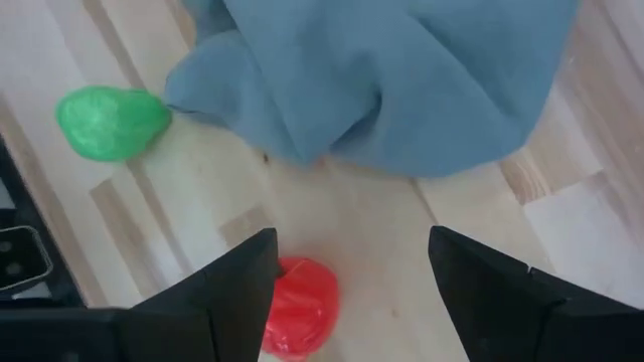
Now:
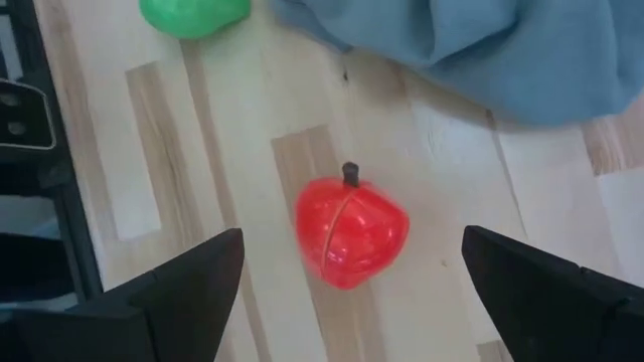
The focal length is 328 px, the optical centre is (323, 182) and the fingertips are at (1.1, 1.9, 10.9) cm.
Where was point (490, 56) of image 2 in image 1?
[370, 133]
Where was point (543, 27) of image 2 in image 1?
[403, 104]
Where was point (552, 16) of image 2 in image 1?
[407, 93]
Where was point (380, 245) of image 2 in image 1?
[316, 321]
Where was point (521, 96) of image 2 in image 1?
[413, 160]
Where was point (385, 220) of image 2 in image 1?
[312, 303]
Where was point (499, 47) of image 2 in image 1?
[375, 124]
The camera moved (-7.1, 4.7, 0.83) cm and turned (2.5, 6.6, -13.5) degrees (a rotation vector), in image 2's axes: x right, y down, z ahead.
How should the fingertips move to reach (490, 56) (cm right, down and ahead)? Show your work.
In image 1: (370, 133)
Lens distortion: small
With the camera's turn undone = (370, 133) rotated by (-2.5, -6.6, 13.5) degrees = (340, 156)
Disparity in x = 340 - 490 = -150 px
Pixels from centre = 340 - 323 = 17 px
Depth = (focal length * move right - pixels from centre * move ahead) / disparity = (328 * (-7.1) - 17 * 0.83) / (-150) = (-2328.8 - 14.11) / (-150) = -2342.91 / (-150) = 15.6 cm
Right of the camera = (x - centre x) * depth / focal length = (490 - 323) * 15.6 / 328 = 7.9 cm
Down from the camera = (y - centre y) * depth / focal length = (56 - 182) * 15.6 / 328 = -6.0 cm
Offset = (right, down, depth) - fingertips = (7.9, -6.0, 15.6) - (1.1, 1.9, 10.9) = (6.8, -7.9, 4.7) cm
Would closing now pinch that exact spot? no
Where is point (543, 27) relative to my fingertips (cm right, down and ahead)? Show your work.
In image 1: (403, 104)
Lens distortion: small
With the camera's turn undone = (403, 104) rotated by (-2.5, -6.6, 13.5) degrees = (377, 136)
Disparity in x = 377 - 543 = -166 px
Pixels from centre = 377 - 323 = 54 px
Depth = (focal length * move right - pixels from centre * move ahead) / disparity = (328 * (-7.1) - 54 * 0.83) / (-166) = (-2328.8 - 44.82) / (-166) = -2373.62 / (-166) = 14.3 cm
Right of the camera ~ 9.8 cm
Down from the camera ~ -6.9 cm
Offset = (right, down, depth) - fingertips = (9.8, -6.9, 14.3) - (1.1, 1.9, 10.9) = (8.7, -8.8, 3.4) cm
Would closing now pinch that exact spot? no
